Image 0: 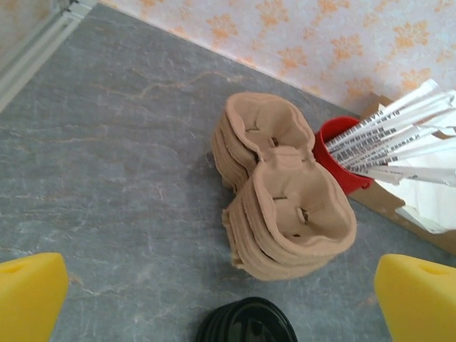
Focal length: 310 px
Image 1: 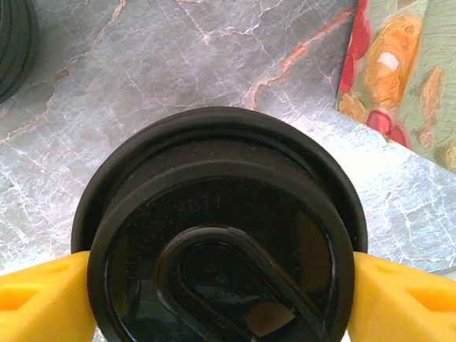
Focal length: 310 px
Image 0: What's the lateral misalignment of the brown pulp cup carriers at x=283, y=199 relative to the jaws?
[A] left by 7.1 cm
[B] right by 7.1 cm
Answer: B
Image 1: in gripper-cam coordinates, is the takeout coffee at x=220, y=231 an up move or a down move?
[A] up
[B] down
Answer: A
